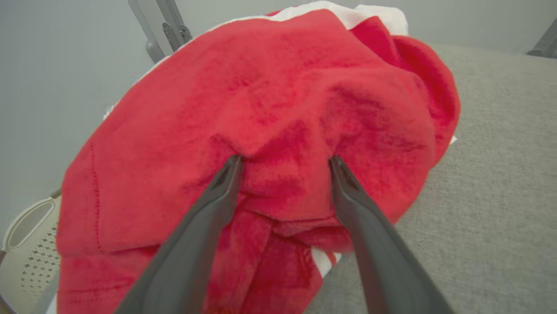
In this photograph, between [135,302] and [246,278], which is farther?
[246,278]

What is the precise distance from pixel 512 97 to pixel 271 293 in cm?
25.4

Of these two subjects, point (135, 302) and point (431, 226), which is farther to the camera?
point (431, 226)

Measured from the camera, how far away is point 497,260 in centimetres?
10.8

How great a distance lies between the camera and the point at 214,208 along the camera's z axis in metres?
0.08

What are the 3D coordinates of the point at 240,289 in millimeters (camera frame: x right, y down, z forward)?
(-18, 65, 97)

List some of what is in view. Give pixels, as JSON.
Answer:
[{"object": "pale basket", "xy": [26, 244]}]

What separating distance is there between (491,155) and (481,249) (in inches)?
2.85

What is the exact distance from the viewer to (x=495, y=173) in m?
0.14

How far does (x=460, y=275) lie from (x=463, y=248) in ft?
0.05

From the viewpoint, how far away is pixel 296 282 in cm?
10.3

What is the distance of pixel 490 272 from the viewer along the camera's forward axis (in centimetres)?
10.6

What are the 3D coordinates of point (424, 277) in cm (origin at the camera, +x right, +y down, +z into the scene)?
(4.0, 3.4, 5.5)

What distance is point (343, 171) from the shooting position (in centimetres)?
9.7

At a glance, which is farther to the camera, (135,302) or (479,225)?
(479,225)

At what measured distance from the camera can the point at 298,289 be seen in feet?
0.34

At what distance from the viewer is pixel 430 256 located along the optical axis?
114mm

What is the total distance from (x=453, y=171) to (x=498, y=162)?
0.04m
